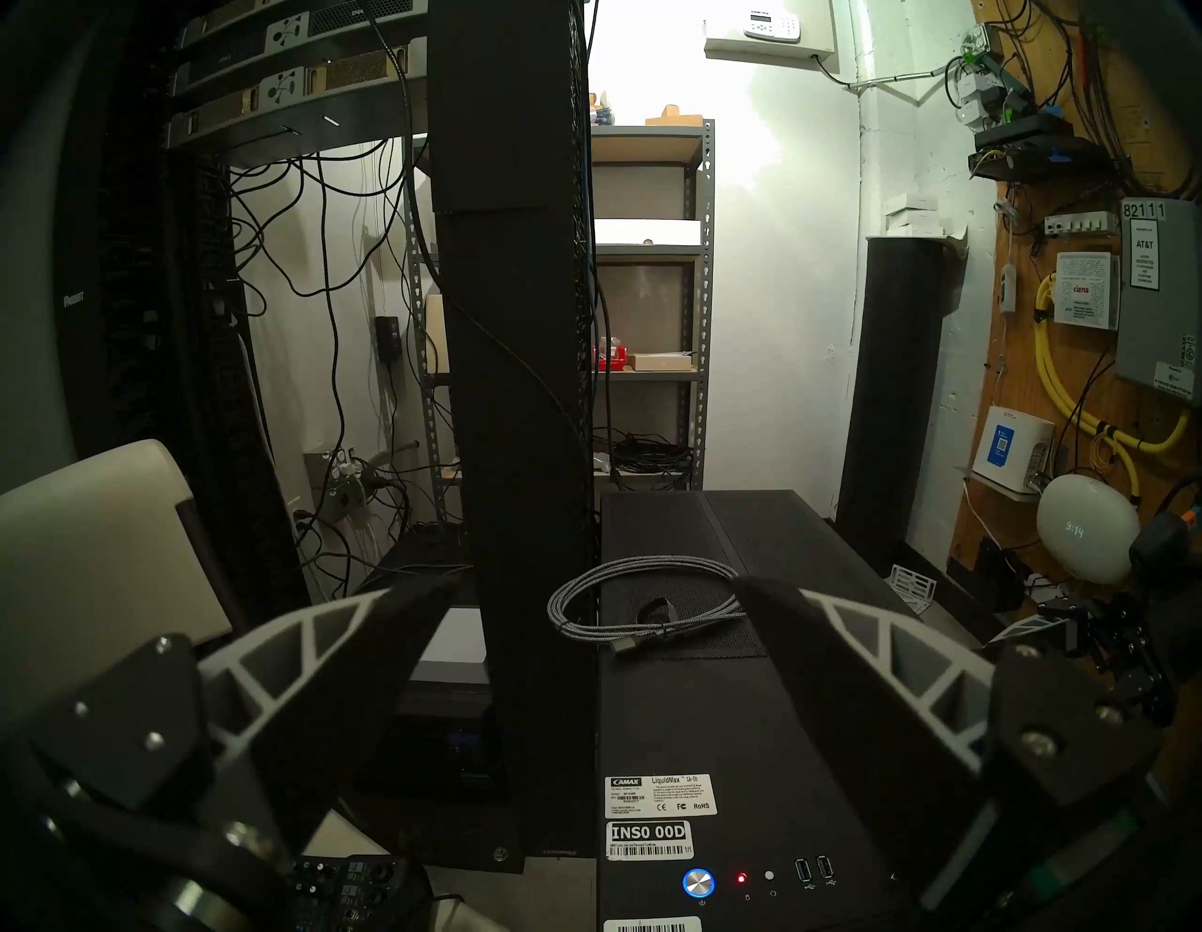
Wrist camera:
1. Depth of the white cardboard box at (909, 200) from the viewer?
About 1314 millimetres.
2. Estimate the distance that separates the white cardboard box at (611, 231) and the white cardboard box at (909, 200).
Around 992 millimetres.
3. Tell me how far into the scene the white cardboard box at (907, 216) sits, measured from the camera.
Around 1328 millimetres.
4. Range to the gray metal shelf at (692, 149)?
I'd say 1351 millimetres.
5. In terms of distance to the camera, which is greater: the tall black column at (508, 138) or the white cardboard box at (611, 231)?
The white cardboard box, by depth.
